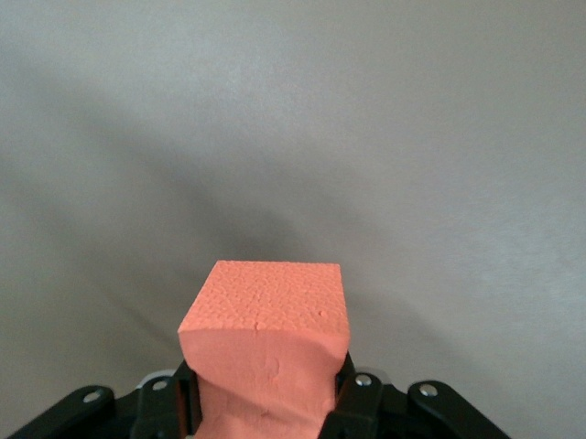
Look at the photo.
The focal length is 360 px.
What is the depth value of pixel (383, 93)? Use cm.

24.3 centimeters

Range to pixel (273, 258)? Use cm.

26.4 centimeters

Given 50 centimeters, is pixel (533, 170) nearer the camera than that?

Yes

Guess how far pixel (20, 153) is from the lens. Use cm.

32.1 centimeters

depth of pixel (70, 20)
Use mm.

307 millimeters

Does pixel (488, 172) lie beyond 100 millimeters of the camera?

Yes

